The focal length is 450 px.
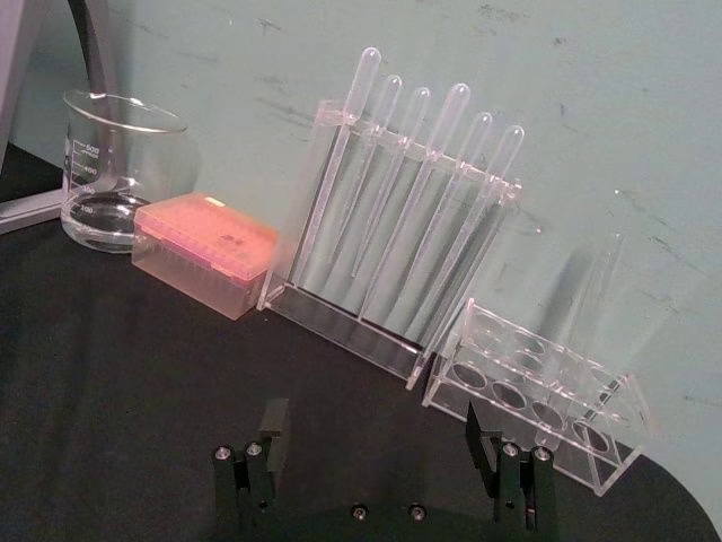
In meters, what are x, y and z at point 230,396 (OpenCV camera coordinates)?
(-0.087, 0.085, 0.302)

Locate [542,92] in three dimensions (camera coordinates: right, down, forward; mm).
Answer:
(139, -136, 334)

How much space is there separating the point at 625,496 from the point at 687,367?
0.396 feet

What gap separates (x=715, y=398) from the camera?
0.377 meters

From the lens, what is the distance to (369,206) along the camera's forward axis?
1.330 feet

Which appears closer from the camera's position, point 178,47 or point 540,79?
point 540,79

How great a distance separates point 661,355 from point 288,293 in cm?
33.6

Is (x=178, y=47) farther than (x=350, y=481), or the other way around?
(x=178, y=47)

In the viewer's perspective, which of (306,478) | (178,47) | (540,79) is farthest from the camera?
(178,47)

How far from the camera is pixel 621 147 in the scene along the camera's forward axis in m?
0.332

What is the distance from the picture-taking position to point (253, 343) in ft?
1.171

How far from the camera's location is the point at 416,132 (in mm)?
364

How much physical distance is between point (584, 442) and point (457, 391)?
0.117 m

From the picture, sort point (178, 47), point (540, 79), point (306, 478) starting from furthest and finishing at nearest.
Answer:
point (178, 47)
point (540, 79)
point (306, 478)

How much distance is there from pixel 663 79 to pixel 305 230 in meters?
0.306

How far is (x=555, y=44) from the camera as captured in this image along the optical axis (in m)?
0.321

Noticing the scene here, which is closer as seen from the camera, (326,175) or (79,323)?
(79,323)

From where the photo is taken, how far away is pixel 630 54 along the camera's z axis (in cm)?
30.9

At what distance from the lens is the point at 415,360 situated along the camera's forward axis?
40.2 cm

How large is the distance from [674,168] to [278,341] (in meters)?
0.333

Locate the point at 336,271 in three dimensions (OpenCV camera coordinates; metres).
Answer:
(-0.021, 0.000, 0.439)

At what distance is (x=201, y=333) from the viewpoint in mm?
346

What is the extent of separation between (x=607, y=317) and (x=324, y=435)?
261 mm
